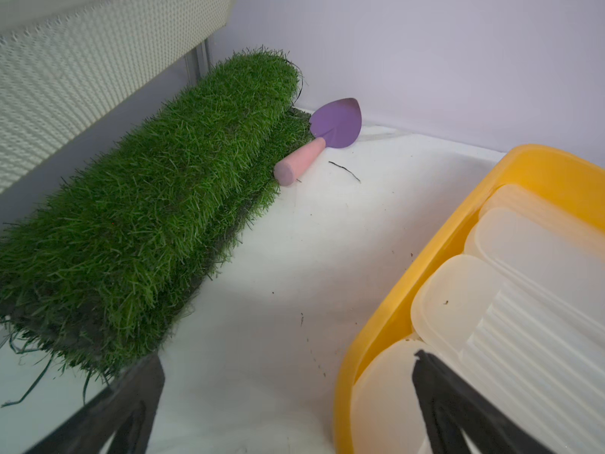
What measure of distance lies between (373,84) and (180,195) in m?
0.339

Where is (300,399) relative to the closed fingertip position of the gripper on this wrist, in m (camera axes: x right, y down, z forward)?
(0.002, 0.061, 0.079)

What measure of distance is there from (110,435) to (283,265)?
17.1cm

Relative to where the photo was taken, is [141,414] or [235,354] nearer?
[141,414]

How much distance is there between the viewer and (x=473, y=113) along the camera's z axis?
0.389m

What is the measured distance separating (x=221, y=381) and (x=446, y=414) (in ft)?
0.477

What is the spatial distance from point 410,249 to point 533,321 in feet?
0.329

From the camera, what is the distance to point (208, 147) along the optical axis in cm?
20.3

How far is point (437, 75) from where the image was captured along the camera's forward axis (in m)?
0.364

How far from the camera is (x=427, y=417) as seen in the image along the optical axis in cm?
9.1

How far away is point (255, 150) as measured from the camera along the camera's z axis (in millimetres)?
248

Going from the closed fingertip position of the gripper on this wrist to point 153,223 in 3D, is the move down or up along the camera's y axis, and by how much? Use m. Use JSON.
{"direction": "up", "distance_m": 0.051}

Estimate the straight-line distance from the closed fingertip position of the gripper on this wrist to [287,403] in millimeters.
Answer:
99

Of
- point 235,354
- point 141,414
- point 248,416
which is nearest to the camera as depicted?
point 141,414

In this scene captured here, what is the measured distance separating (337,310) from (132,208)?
0.166 metres

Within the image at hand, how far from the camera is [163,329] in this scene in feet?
0.582

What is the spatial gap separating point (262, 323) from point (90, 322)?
110 mm

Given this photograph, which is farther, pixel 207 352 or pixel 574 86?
pixel 574 86

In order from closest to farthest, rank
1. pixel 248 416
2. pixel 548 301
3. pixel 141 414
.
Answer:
pixel 141 414 → pixel 248 416 → pixel 548 301

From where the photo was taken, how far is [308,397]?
17.6 centimetres

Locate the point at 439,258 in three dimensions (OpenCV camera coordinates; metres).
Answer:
(0.098, 0.021, 0.188)

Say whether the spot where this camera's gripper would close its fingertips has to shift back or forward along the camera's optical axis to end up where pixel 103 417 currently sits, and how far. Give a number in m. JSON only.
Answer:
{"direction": "back", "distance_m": 0.031}

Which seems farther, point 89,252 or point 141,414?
point 89,252

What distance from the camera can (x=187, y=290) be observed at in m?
0.195

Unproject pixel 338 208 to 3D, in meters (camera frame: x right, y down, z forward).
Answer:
(0.039, -0.019, 0.283)

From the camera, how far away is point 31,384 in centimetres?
16.1

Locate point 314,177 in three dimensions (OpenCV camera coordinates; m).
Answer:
(0.013, -0.057, 0.310)
